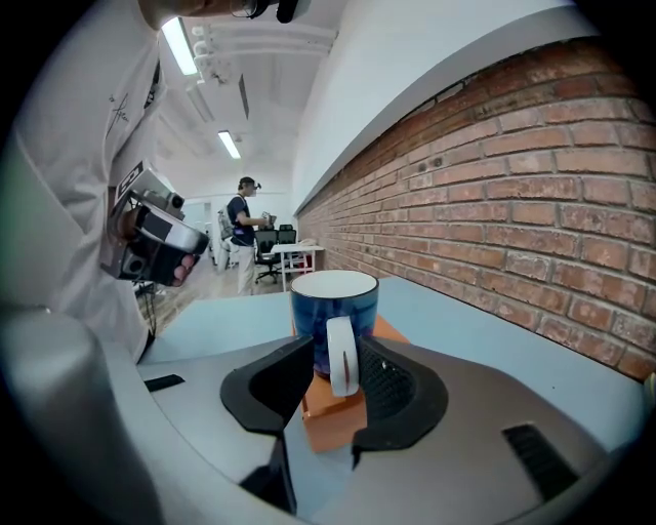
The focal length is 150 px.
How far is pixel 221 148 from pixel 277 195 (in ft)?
6.233

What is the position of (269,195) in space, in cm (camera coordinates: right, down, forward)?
(-180.5, -181.1, 391.7)

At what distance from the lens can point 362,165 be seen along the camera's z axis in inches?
33.46

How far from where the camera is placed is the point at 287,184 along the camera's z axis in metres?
4.000

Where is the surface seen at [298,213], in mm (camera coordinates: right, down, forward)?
(-888, -1173, 3719)

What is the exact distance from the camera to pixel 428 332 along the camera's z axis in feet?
0.923

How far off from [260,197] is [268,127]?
6.125 feet

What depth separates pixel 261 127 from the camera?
234.0 cm

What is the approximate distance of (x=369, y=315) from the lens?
122 mm

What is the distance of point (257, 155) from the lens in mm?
3385

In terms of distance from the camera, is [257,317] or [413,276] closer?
[257,317]

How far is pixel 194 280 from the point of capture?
8.871ft

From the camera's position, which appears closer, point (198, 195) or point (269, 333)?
point (269, 333)

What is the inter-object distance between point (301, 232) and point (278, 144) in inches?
87.22

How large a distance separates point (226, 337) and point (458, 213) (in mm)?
669

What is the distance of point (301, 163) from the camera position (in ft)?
7.349

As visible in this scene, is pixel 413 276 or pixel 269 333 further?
pixel 413 276
